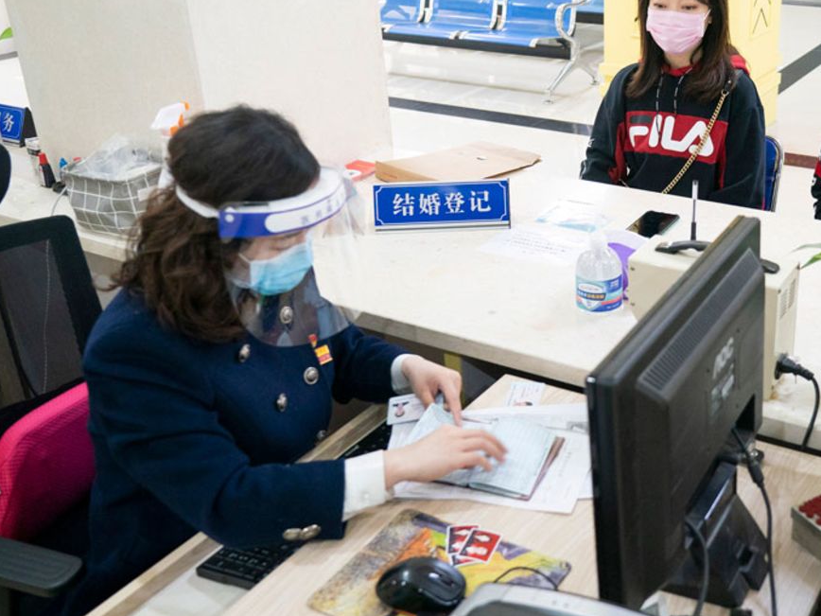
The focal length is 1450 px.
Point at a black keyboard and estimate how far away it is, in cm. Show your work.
Position in the image: (272, 555)
Edges: (217, 582), (389, 431)
Size in pixels = √((389 − 217)² + (582 − 431)²) = 229 px
Actual size ≈ 32.3 cm
Depth = focal length × actual size / size in pixels = 1450 × 32.3 / 229 = 204.5 cm
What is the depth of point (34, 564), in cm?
203.3
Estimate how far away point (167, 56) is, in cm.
311.0
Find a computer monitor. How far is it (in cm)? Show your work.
Position in the image: (683, 431)
Edges: (643, 603), (734, 220)
Size in pixels = √((734 − 643)² + (603 − 220)²) = 394 px
Actual size ≈ 46.0 cm
Depth = focal length × actual size / size in pixels = 1450 × 46.0 / 394 = 169.3 cm
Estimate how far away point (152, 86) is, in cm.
318.2
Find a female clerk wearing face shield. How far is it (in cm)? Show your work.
Position in the image: (237, 365)
Edges: (219, 539), (270, 114)
Size in pixels = √((270 − 219)² + (539 − 114)²) = 428 px
Actual size ≈ 59.6 cm
Depth = focal length × actual size / size in pixels = 1450 × 59.6 / 428 = 201.9 cm
